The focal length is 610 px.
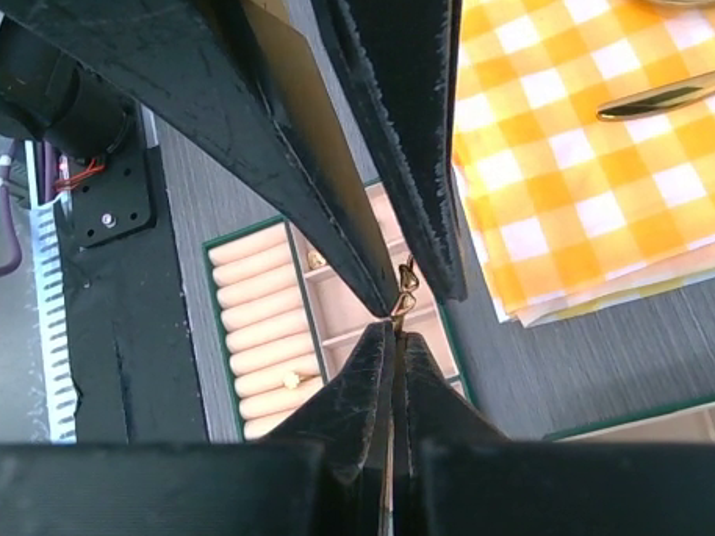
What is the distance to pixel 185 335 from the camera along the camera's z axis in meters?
0.463

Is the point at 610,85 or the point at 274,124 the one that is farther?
the point at 610,85

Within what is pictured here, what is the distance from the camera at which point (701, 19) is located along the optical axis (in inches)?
15.52

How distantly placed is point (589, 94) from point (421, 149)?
13.86 inches

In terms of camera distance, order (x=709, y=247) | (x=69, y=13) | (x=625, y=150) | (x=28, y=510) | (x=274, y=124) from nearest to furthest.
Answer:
1. (x=28, y=510)
2. (x=69, y=13)
3. (x=274, y=124)
4. (x=709, y=247)
5. (x=625, y=150)

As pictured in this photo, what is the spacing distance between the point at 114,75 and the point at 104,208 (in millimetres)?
453

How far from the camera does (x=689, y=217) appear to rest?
0.366 m

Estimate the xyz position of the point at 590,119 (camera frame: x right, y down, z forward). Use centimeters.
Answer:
(15.8, -10.0, 40.3)

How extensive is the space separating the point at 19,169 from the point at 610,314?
1.643ft

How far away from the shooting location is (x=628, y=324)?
369 mm

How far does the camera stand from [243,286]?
0.437 metres

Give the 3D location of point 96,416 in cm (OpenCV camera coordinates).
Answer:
(-19.3, 11.0, 46.7)

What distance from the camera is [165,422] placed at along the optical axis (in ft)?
1.477

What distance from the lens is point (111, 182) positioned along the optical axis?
509 mm

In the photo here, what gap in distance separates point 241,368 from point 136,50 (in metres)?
0.356

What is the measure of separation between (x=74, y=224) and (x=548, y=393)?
0.391 meters

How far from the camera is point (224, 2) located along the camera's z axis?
0.087 m

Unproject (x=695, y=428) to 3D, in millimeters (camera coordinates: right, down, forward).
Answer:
(195, 93, 337)

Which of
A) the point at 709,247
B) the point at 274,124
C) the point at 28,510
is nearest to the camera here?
the point at 28,510

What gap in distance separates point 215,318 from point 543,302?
0.740ft

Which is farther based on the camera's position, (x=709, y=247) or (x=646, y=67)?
(x=646, y=67)

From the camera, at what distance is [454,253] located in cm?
12.5

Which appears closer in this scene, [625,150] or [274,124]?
[274,124]
